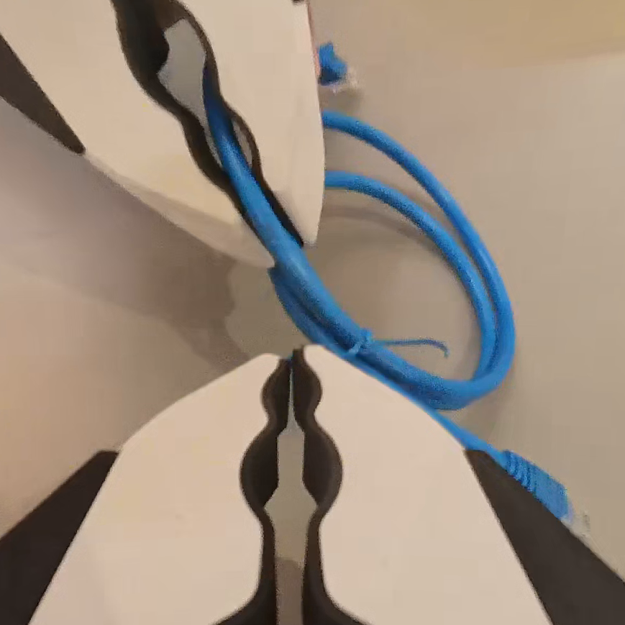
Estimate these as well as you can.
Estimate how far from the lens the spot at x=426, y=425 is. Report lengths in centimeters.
10.0 centimeters

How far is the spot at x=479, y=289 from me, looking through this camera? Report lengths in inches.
9.0 inches

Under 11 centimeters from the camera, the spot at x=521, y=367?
nope

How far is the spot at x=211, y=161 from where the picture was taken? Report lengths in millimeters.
161 millimeters

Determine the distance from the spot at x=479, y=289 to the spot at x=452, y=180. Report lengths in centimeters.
5.9 centimeters

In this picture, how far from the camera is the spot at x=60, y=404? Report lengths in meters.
0.193 meters

